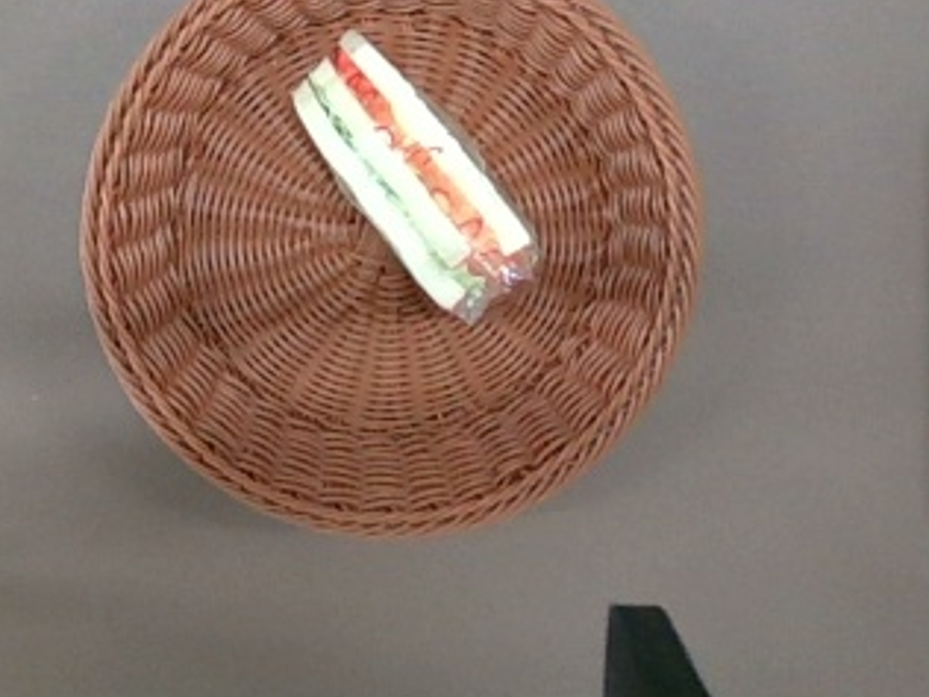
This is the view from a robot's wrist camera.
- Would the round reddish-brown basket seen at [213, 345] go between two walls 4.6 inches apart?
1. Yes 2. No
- 2. No
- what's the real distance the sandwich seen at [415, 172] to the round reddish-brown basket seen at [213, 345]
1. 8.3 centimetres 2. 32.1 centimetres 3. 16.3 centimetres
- 3. 16.3 centimetres
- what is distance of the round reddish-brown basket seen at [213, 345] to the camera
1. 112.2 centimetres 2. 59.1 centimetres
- 2. 59.1 centimetres
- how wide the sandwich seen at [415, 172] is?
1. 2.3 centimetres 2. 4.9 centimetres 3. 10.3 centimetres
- 2. 4.9 centimetres
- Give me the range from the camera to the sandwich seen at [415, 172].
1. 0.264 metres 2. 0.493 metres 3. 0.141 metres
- 2. 0.493 metres
